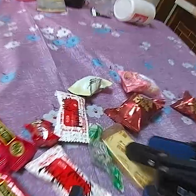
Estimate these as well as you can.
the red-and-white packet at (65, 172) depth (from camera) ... 153mm.
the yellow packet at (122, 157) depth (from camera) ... 192mm.
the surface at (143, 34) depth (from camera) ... 526mm.
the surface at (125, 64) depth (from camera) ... 355mm.
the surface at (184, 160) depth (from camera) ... 126mm.
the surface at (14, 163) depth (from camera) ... 150mm.
